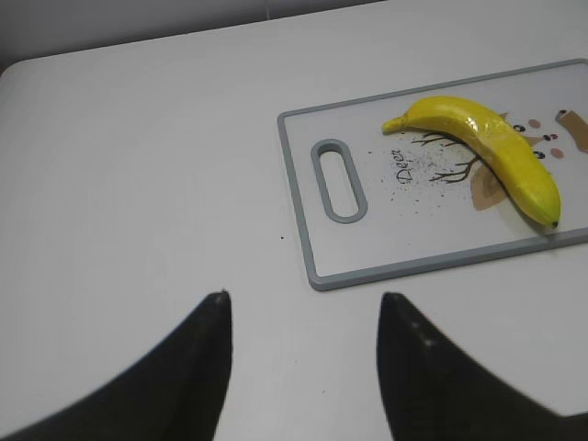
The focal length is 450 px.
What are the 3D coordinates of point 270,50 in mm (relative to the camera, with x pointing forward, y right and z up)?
(598, -35, 207)

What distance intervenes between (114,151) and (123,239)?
12.7 cm

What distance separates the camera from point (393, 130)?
47.1 centimetres

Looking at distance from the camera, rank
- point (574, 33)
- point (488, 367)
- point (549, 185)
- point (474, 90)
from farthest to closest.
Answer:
1. point (574, 33)
2. point (474, 90)
3. point (549, 185)
4. point (488, 367)

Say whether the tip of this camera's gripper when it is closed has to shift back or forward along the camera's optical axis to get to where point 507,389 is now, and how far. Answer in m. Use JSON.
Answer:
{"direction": "back", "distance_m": 0.043}

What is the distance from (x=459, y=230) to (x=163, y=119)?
34.9 centimetres

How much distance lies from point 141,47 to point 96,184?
25.3 centimetres

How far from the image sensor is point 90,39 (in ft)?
2.144

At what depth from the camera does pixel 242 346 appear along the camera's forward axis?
0.348 m

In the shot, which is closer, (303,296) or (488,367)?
(488,367)

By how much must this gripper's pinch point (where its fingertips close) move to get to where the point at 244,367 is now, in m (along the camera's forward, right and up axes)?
(0.218, -0.041, -0.087)

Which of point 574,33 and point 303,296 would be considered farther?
point 574,33

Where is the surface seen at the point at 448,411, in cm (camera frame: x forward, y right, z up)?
(7.1, 2.4, -3.2)

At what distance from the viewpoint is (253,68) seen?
1.890 ft

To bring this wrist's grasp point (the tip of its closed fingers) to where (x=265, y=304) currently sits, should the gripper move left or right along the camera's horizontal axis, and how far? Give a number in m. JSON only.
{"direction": "left", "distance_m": 0.027}

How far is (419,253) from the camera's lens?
378mm

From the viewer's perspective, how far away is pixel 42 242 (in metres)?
0.431

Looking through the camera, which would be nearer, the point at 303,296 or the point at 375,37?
the point at 303,296

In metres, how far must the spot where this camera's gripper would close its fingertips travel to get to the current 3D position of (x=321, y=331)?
0.240

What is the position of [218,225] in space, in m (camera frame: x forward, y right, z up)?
(0.424, -0.074, -0.018)

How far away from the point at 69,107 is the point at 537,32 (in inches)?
23.09

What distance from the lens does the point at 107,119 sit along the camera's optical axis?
0.538 m

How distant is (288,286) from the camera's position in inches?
14.86

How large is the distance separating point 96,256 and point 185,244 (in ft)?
0.265

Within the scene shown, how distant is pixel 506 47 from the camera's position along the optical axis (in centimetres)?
55.2

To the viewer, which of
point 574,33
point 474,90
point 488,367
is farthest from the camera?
point 574,33

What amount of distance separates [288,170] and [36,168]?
0.279 metres
